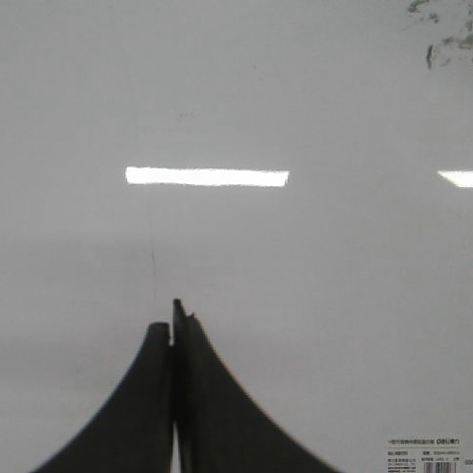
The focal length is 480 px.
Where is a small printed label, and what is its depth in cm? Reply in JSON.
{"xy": [437, 456], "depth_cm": 29.0}
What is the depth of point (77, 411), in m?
0.300
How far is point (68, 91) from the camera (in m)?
0.314
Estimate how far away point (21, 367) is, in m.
0.303
